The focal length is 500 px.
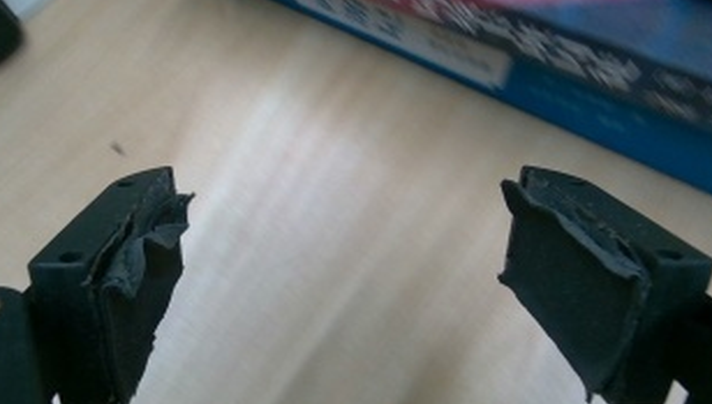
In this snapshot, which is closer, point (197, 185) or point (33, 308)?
point (33, 308)

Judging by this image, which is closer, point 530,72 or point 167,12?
point 530,72

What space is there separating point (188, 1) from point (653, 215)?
18.5 centimetres

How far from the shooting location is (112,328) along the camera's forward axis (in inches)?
2.72

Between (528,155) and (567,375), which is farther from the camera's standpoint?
(528,155)

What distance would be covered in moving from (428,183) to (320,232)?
0.121 feet

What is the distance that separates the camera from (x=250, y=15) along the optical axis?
197 millimetres

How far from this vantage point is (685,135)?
0.140m

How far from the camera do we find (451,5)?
137mm

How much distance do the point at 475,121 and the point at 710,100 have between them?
6.4 centimetres

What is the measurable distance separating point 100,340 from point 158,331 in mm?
77

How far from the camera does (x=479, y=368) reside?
0.132 meters

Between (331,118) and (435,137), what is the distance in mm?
35

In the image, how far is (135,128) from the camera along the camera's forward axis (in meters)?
0.174

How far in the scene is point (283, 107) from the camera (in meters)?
0.175

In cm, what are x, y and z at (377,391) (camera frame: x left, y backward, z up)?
(-0.5, -13.0, -4.9)

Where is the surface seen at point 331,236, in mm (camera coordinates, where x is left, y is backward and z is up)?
(8, -151, -10)

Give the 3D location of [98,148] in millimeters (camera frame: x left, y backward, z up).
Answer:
(91, -170, 19)

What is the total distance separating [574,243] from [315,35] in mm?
139

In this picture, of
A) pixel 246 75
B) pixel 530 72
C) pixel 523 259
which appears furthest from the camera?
pixel 246 75

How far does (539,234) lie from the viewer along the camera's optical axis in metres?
0.087

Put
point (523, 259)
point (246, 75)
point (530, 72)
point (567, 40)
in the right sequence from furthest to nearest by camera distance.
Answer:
point (246, 75), point (530, 72), point (567, 40), point (523, 259)

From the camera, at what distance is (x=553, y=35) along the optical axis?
128 millimetres
